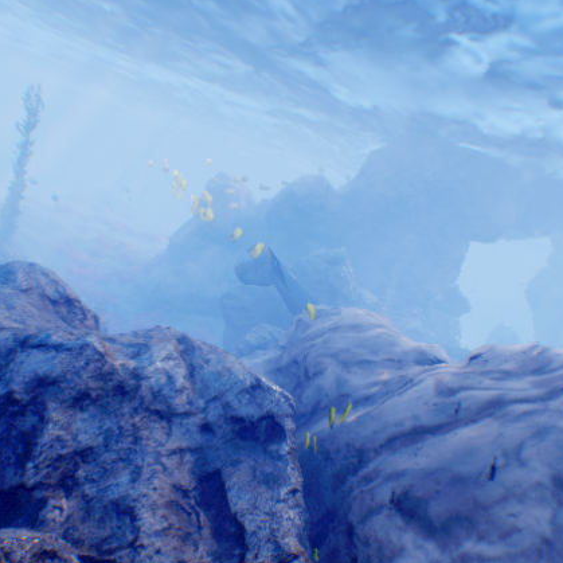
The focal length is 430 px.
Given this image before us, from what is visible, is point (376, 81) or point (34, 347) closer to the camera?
point (34, 347)

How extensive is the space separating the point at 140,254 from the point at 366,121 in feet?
56.6

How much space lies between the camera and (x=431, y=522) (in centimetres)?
386

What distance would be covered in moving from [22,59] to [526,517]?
68.6 m

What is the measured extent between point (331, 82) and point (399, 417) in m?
20.8

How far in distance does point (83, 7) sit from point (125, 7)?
428 cm

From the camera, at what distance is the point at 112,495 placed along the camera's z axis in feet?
13.5

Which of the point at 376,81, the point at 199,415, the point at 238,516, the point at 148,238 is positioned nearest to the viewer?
the point at 238,516

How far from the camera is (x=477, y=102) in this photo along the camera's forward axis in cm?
1860

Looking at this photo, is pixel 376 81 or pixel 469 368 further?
pixel 376 81

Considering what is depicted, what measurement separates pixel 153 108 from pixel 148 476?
59.1m

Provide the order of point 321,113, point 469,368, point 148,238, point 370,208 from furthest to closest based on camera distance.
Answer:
point 148,238, point 321,113, point 370,208, point 469,368

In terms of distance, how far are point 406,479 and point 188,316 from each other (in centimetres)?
2020

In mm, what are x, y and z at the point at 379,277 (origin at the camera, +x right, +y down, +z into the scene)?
(5971, -149, 26325)

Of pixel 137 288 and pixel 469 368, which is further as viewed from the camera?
pixel 137 288

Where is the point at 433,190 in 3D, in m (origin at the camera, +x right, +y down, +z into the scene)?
(8.86, -5.23, 25.62)

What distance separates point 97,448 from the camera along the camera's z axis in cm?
435

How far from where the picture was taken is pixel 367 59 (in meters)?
18.3

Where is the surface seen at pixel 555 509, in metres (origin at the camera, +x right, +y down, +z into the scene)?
(2.29, 1.92, 3.49)

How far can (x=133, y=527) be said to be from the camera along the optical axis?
3.91 meters

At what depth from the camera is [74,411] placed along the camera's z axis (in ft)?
14.3

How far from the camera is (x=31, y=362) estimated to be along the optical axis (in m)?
4.29

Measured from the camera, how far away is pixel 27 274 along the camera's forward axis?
22.1ft
